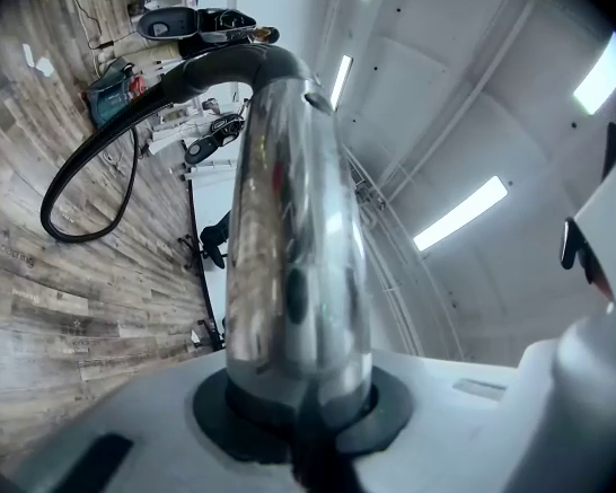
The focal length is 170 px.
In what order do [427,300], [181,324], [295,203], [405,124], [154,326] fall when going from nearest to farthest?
1. [295,203]
2. [154,326]
3. [181,324]
4. [405,124]
5. [427,300]

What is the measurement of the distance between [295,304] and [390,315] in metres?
2.898

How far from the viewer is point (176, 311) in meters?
1.376

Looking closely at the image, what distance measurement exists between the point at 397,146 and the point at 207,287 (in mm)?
3666

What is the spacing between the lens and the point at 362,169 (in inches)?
98.99

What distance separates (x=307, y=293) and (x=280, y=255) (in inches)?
0.67

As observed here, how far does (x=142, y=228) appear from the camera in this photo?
117.6 cm

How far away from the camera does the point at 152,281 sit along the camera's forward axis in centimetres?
114.2

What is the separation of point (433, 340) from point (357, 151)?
11.891 feet

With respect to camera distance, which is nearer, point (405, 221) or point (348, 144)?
point (405, 221)

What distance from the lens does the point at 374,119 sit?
239.5 cm

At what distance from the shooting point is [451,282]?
86.58 inches

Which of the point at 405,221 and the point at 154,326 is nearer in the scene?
the point at 154,326

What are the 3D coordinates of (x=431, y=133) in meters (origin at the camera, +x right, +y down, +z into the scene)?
(1.630, -1.483, 1.758)

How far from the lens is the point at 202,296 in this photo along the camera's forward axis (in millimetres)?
2262

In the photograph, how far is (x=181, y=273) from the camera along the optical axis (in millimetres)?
1781

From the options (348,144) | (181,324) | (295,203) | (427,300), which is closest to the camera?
(295,203)

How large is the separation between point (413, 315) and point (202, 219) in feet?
13.216

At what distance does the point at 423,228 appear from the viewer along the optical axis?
2.374m

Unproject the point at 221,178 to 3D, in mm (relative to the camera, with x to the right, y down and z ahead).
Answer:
(-1810, -1469, 3238)

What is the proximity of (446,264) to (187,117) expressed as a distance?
427.1 cm

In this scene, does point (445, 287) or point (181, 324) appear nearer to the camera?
point (181, 324)

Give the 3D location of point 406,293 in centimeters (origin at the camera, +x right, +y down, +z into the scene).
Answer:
(165.0, 76.8, 258.1)
